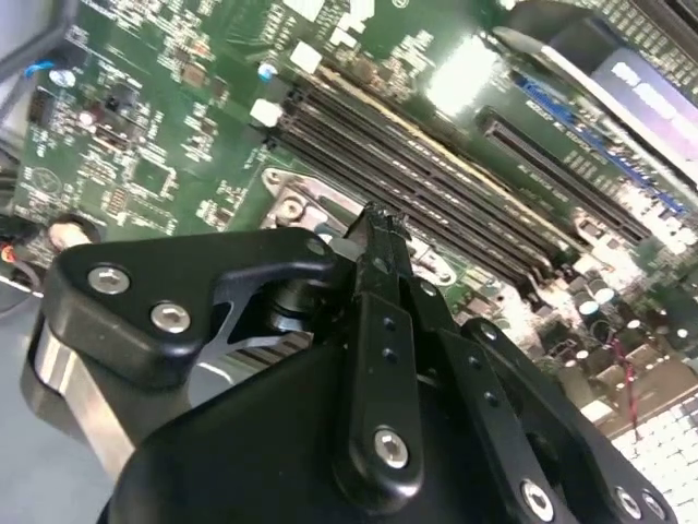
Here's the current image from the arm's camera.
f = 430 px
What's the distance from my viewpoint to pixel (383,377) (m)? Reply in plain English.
Relative to the camera, pixel (383,377) sits at a depth of 0.076 m.

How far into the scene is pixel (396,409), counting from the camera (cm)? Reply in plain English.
Pixel (396,409) sits 7.0 cm from the camera.

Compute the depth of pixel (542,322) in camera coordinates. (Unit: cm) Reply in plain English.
The distance from the camera to pixel (542,322) is 22.5 cm.

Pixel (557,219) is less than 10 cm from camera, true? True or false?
False

